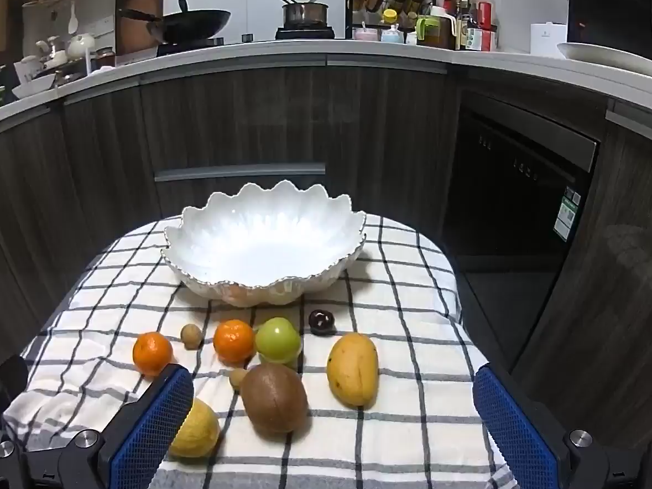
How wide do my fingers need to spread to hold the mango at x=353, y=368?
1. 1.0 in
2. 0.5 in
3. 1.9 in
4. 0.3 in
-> 3
